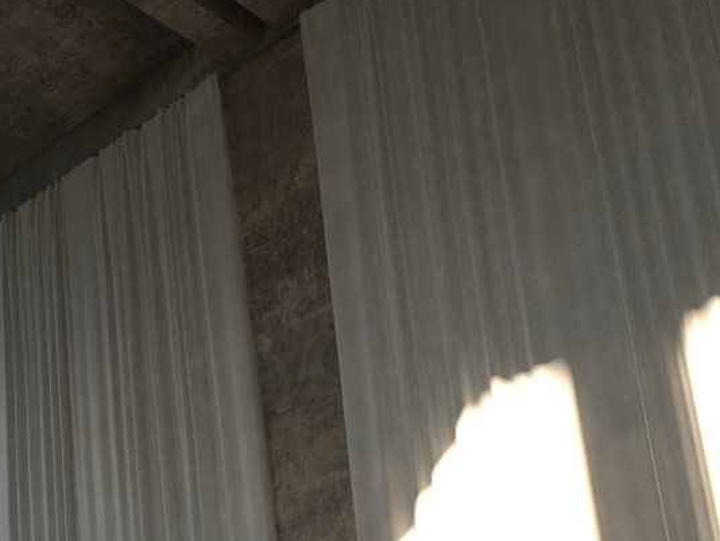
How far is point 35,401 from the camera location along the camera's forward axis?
12.8 metres

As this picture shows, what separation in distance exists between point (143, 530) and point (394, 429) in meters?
2.94

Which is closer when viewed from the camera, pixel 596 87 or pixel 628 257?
pixel 628 257

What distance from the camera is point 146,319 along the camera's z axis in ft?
39.7

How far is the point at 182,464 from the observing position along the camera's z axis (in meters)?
11.2

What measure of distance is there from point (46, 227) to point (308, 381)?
4483 mm

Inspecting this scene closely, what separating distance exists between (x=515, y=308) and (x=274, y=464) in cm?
272

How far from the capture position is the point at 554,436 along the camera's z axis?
28.8 ft

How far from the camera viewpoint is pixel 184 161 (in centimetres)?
1245

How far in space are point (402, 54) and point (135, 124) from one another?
12.1ft

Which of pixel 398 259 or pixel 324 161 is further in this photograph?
pixel 324 161

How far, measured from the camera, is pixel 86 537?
11.6 meters

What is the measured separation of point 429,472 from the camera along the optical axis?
9.40m

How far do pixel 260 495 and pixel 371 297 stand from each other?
1.99m

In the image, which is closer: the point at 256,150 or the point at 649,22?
the point at 649,22

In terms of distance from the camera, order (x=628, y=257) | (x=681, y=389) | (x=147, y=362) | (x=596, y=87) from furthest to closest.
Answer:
(x=147, y=362)
(x=596, y=87)
(x=628, y=257)
(x=681, y=389)

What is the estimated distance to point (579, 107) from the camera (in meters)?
9.62

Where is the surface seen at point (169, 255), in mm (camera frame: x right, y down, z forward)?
(-1920, -153, 12121)

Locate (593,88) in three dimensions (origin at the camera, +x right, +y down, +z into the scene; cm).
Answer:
(174, -132, 955)

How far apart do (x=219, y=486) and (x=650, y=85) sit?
4.94 meters

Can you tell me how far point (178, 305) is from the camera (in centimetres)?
1178

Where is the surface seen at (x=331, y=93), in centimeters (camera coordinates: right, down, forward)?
(-28, -156, 1135)

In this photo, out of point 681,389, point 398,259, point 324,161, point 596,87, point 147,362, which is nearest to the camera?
point 681,389
